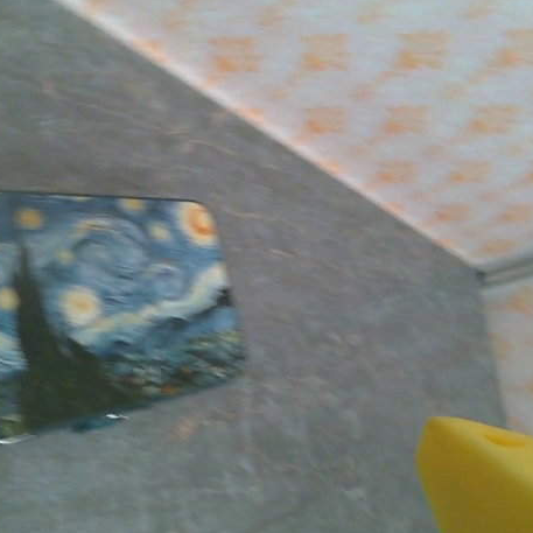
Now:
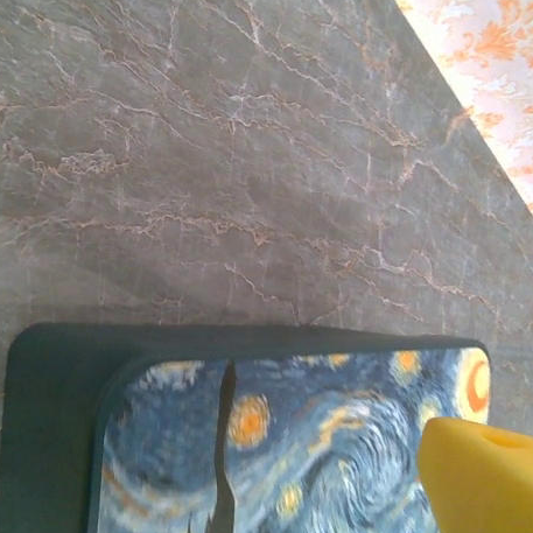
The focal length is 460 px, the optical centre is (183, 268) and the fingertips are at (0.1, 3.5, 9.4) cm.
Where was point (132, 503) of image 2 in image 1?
out of view
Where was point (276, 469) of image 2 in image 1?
[52, 241]
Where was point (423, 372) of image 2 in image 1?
[149, 210]
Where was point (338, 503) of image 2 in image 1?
[100, 263]
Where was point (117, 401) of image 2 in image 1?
out of view
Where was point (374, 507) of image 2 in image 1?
[128, 270]
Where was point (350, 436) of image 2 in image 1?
[99, 233]
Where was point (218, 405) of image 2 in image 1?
[11, 210]
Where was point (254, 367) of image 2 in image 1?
[27, 197]
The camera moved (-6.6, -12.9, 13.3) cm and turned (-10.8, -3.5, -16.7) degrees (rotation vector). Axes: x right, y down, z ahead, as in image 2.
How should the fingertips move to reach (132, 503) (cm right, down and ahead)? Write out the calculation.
In image 1: out of view, so can't triangulate
Depth: about 9.1 cm
Right of the camera = (x - centre x) * depth / focal length = (132 - 183) * 9.1 / 460 = -1.0 cm
Down from the camera = (y - centre y) * depth / focal length = (503 - 268) * 9.1 / 460 = 4.6 cm
Offset = (right, down, depth) - fingertips = (-1.0, 4.6, 9.1) - (0.1, 3.5, 9.4) = (-1.1, 1.1, -0.3) cm
Between the fingers? yes
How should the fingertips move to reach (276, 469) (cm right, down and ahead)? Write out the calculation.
In image 1: (52, 241)
Lens distortion: small
Without the rotation = (52, 241) rotated by (10.8, 3.5, 16.7) degrees = (104, 120)
Disparity in y = 120 - 469 = -349 px
Pixels from centre = 120 - 268 = -148 px
Depth = (focal length * move down - pixels from centre * move ahead) / disparity = (460 * (-12.9) - (-148) * 13.3) / (-349) = (-5934 - (-1968.4)) / (-349) = -3965.6 / (-349) = 11.4 cm
Right of the camera = (x - centre x) * depth / focal length = (276 - 183) * 11.4 / 460 = 2.3 cm
Down from the camera = (y - centre y) * depth / focal length = (469 - 268) * 11.4 / 460 = 5.0 cm
Offset = (right, down, depth) - fingertips = (2.3, 5.0, 11.4) - (0.1, 3.5, 9.4) = (2.2, 1.5, 2.0) cm
Between the fingers? no
